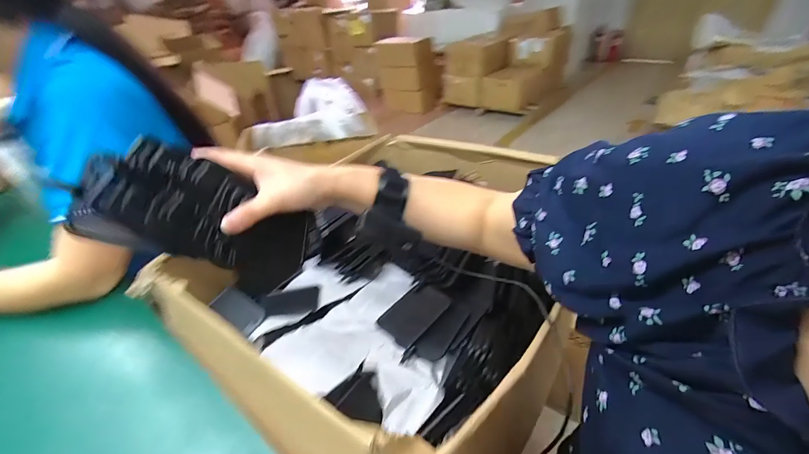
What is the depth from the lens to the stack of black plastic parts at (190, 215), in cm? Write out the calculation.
Edge pixels: (82, 175), (307, 254)
True span across the line of sight: about 23.6 cm
Span in pixels = sqrt((307 - 82)^2 + (254 - 175)^2) = 238 px
Focal length: about 350 px
Distance from the camera = focal length * true span / span in pixels = 350 * 23.6 / 238 = 34.7 cm
